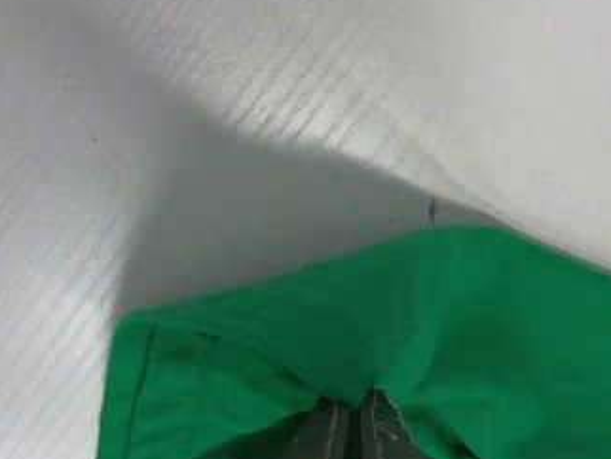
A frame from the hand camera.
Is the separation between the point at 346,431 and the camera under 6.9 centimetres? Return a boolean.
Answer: false
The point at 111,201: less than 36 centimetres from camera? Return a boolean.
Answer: true
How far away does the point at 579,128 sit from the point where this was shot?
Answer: 22.0 centimetres
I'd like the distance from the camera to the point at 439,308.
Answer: 22.0 centimetres
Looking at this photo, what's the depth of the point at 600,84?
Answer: 21.7 centimetres
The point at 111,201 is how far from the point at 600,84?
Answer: 14.2 centimetres
